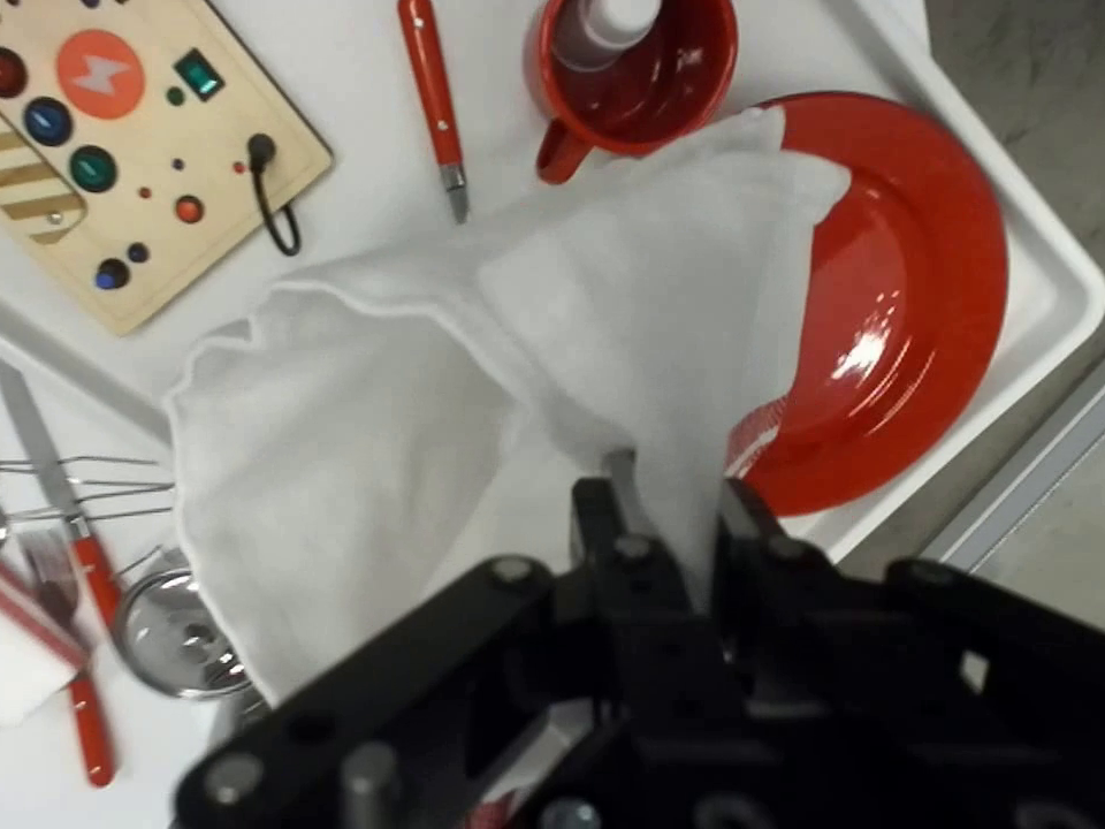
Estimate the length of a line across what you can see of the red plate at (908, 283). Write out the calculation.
Actual size ~ 23.7 cm
Opposite edges: (871, 491), (891, 103)
Size in pixels = sqrt((891 - 871)**2 + (491 - 103)**2) = 389 px
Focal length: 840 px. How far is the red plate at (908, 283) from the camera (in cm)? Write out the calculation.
Depth = focal length * actual size / size in pixels = 840 * 23.7 / 389 = 51.2 cm
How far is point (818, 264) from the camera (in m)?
0.50
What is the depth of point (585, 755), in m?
0.09
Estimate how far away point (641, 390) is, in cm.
16.4
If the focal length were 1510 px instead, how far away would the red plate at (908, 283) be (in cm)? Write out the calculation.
Depth = focal length * actual size / size in pixels = 1510 * 23.7 / 389 = 92.0 cm
